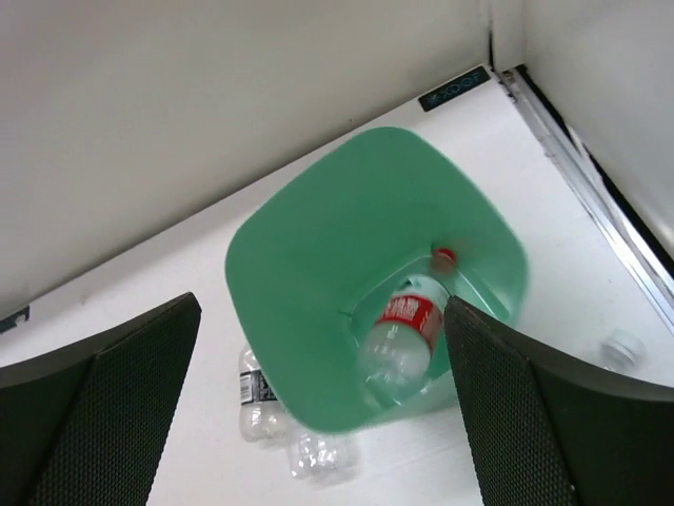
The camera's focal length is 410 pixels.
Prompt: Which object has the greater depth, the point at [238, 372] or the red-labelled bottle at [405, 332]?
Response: The point at [238, 372].

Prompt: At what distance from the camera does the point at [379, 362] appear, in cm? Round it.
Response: Roughly 40 cm.

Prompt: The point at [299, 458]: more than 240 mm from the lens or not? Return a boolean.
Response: True

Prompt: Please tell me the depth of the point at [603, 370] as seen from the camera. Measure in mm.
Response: Roughly 85 mm.

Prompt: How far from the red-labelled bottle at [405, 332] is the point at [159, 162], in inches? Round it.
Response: Roughly 18 in.

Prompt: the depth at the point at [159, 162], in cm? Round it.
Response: Roughly 63 cm.

